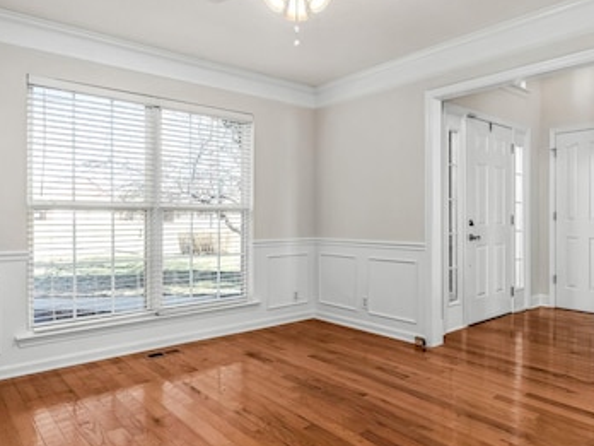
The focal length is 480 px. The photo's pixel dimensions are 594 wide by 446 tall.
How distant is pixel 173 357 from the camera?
12.8ft

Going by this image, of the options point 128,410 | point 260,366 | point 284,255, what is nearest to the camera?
point 128,410

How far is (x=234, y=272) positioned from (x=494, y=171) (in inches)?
117

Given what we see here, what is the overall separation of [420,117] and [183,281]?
8.48 ft

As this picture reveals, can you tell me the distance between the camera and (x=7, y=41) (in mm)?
3557

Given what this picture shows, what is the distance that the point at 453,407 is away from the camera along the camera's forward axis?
9.01 ft

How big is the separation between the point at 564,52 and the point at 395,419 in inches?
103

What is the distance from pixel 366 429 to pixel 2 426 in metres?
1.97

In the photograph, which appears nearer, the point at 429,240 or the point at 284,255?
the point at 429,240

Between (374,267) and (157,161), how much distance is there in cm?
221

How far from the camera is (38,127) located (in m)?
3.71

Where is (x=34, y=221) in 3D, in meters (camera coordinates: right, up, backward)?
(-1.91, 0.01, -3.69)

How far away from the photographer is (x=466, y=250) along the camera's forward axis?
4671mm

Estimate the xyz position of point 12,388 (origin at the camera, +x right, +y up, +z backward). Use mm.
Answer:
(-1864, -1100, -3315)

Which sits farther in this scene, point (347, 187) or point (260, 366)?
point (347, 187)

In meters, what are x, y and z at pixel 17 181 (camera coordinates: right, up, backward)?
(-1.97, 0.29, -3.60)

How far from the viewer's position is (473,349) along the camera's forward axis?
3910mm

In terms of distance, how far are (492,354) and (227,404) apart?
7.13 ft

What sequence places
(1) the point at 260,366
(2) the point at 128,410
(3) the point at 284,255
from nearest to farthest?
(2) the point at 128,410 < (1) the point at 260,366 < (3) the point at 284,255

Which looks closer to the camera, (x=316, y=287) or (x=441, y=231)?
(x=441, y=231)

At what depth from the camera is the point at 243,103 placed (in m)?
4.78

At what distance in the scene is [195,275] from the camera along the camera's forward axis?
14.8 ft

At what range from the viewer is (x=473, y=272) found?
15.7ft
